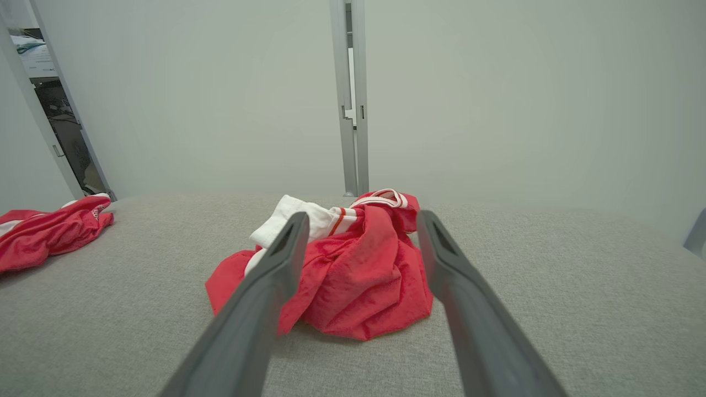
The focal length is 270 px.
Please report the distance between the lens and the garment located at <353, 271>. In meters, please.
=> Roughly 0.223 m.
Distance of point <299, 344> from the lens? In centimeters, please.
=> I'd estimate 24.1 cm.
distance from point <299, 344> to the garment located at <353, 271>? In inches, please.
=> That's roughly 3.5 in.
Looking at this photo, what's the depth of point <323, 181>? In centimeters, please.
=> Estimated at 87.8 cm.
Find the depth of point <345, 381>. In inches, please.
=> 8.4 in.
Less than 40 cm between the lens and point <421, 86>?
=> No
